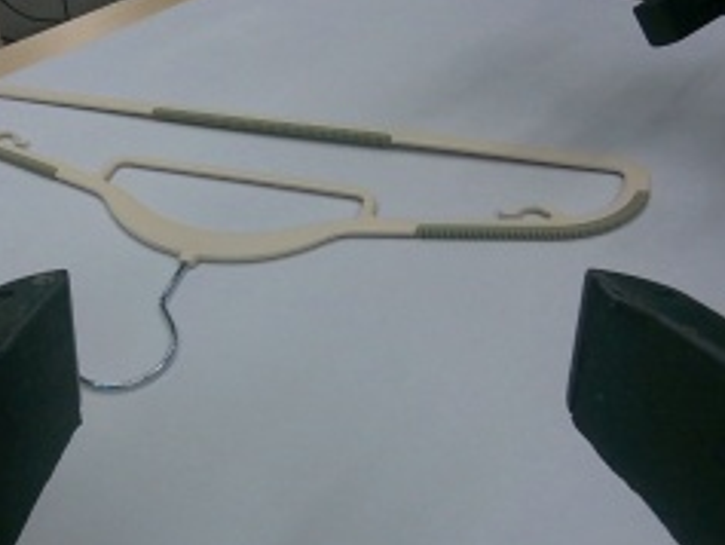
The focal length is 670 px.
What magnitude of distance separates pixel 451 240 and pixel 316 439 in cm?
12.9

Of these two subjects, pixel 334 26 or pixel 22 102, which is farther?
pixel 334 26

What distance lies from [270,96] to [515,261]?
0.662ft

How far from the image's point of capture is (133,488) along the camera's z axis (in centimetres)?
22.5

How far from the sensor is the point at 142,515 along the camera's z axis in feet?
0.715

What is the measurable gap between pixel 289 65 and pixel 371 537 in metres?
0.338

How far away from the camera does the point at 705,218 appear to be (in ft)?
1.150

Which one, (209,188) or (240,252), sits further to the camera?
(209,188)

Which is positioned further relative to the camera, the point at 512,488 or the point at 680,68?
the point at 680,68

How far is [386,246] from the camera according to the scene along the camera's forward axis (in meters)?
0.325

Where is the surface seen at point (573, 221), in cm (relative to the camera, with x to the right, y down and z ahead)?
(10.1, -2.5, 33.8)

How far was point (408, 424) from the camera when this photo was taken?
0.252 m

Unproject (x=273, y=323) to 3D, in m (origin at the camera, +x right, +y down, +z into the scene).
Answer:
(-0.039, 0.022, 0.285)

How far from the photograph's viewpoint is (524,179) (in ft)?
1.214

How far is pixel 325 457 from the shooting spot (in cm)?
23.9

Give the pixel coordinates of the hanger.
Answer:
(298, 185)

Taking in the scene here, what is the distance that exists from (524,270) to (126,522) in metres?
0.201

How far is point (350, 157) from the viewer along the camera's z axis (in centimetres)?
38.1
